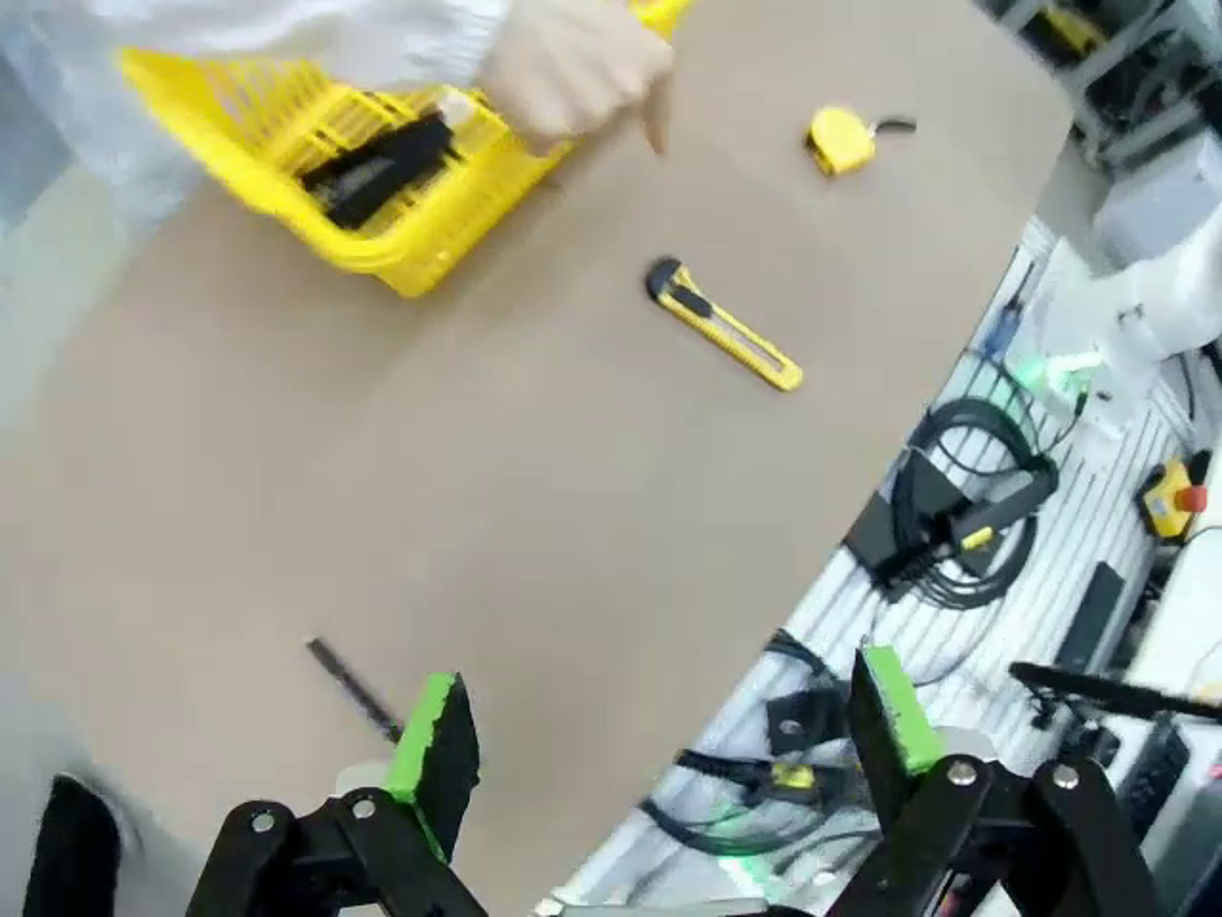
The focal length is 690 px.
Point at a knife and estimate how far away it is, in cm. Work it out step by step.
Position in the image: (724, 323)
Edge pixels: (649, 267), (790, 390)
Span in pixels = sqrt((790 - 649)**2 + (390 - 267)**2) = 187 px
Actual span ~ 14.4 cm
Distance = focal length * actual span / span in pixels = 690 * 14.4 / 187 = 53.1 cm
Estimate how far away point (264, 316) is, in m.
0.474
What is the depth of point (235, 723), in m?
0.447
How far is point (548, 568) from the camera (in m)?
0.493
